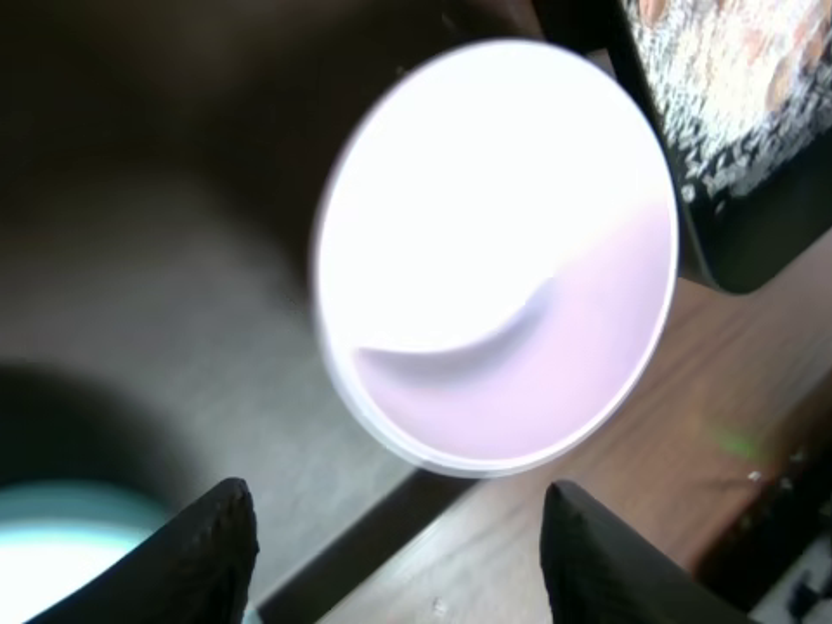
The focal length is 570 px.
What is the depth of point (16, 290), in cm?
15.2
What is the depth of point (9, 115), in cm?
14.5
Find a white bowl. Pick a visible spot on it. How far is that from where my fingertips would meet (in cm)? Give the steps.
Where the fingertips would meet: pixel (385, 511), depth ~ 9.5 cm
White bowl: pixel (500, 260), depth ~ 20.7 cm
Ahead = object depth - fingertip depth = 20.7 - 9.5 = 11.2 cm
Right of the fingertips ~ 4.1 cm
Down from the fingertips ~ -5.3 cm
Straight-line distance = sqrt(ahead**2 + right**2 + down**2) = sqrt(11.2**2 + 4.1**2 + (-5.3)**2) = 13.1 cm
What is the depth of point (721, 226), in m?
0.26
